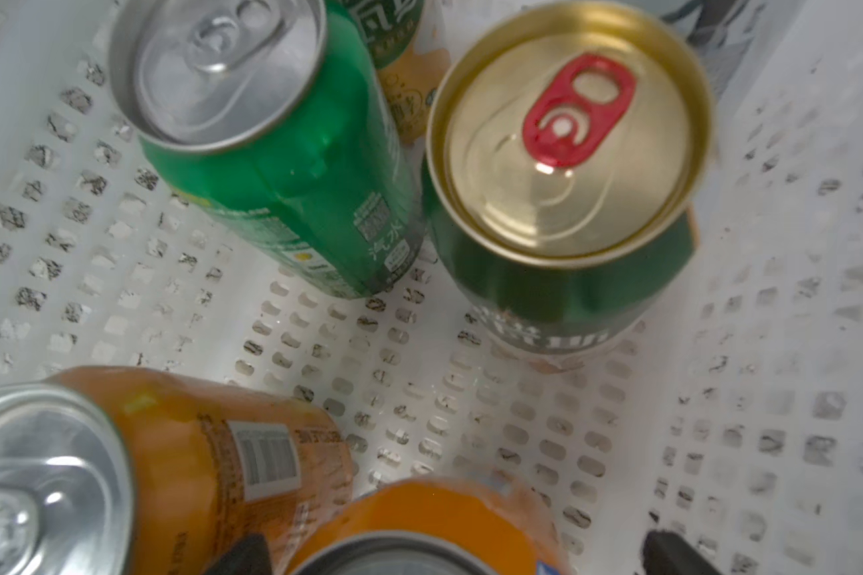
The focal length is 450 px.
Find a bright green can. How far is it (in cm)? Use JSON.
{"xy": [246, 92], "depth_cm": 10.0}
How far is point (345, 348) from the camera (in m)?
0.204
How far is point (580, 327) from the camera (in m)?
0.099
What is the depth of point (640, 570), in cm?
16.8
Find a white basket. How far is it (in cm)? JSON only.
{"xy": [853, 291], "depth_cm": 11.3}
